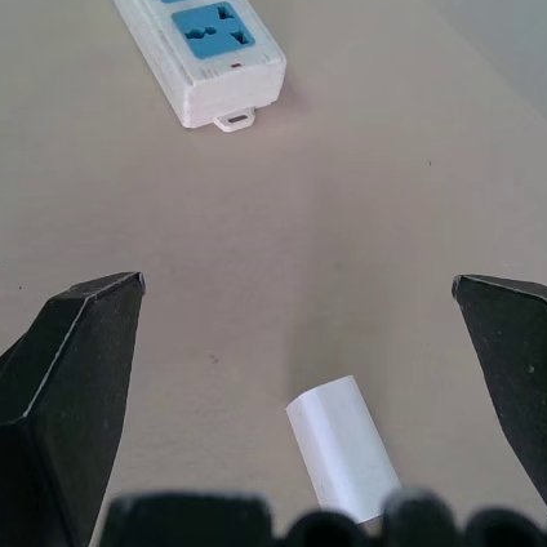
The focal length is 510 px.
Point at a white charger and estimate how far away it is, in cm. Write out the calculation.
Pixel: (342, 450)
Opposite edges: (308, 474), (382, 442)
Span in the image = sqrt((382 - 308)^2 + (474 - 442)^2) = 81 px
Actual span ≈ 2.9 cm
Distance = focal length * actual span / span in the image = 510 * 2.9 / 81 = 18.3 cm
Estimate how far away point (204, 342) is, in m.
0.21
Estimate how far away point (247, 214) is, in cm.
24.6
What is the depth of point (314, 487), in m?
0.19
